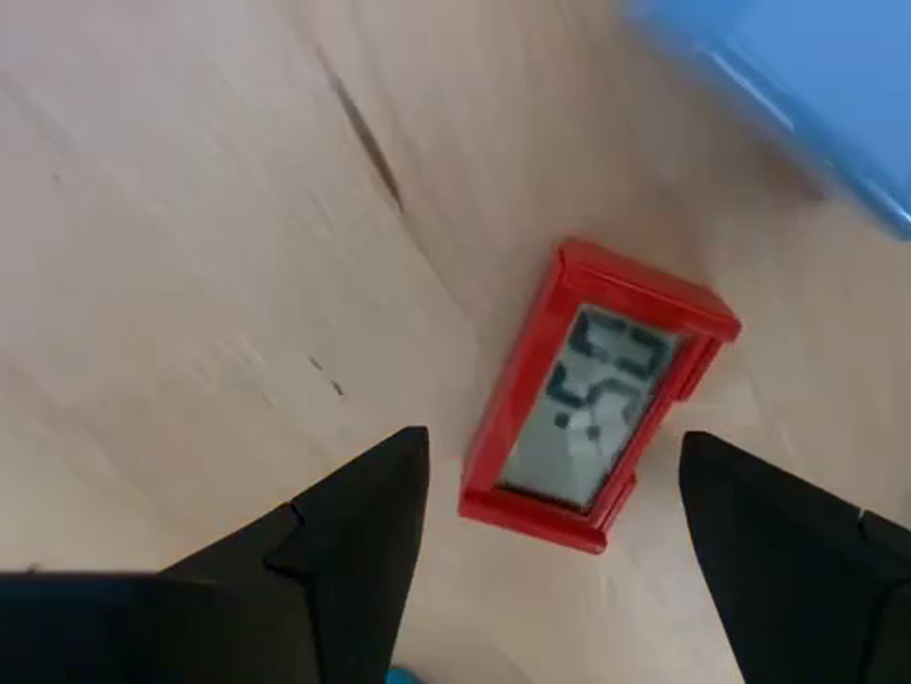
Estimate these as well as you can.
what's the side-to-side gap from the fingers to the red clock at (598, 398)
Measure in centimeters. No need to be exact. right 1
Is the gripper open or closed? It's open.
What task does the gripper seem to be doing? It seems to be lining up to pick up the small red digital clock.
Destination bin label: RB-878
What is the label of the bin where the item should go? RB-878
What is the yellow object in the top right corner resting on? The object in the top right corner is blue, not yellow, and it's over a wooden surface.
